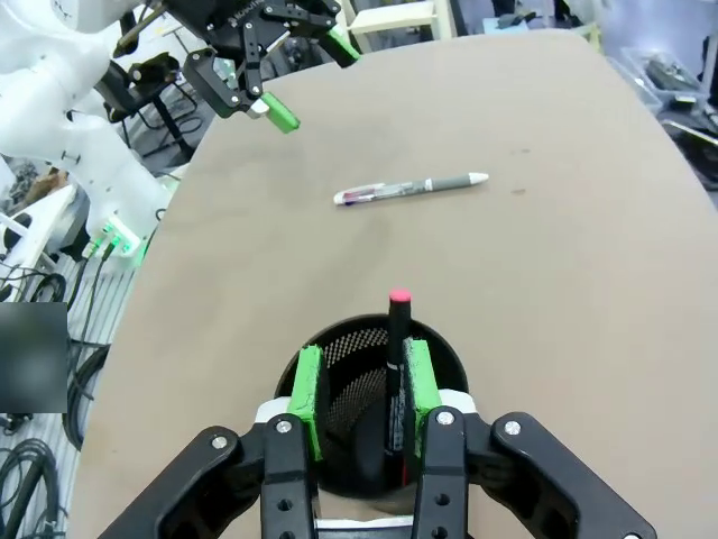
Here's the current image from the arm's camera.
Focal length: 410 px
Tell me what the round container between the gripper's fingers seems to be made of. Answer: It seems to be made of black metal mesh.
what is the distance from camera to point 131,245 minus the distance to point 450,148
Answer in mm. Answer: 264
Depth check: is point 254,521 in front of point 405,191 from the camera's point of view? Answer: Yep
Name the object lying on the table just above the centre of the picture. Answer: It is a pen with a grey grip and a clear barrel.
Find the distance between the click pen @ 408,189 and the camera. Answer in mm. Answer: 353
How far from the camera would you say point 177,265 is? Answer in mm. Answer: 397
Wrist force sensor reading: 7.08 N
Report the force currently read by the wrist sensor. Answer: The wrist force sensor reads 7.08 N.
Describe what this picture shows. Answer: A robot gripper with green-padded fingers is at a black mesh cup holding a black marker with a pinkish-red end, while a pen lies on a brown tabletop and another robot arm is visible at the upper left.
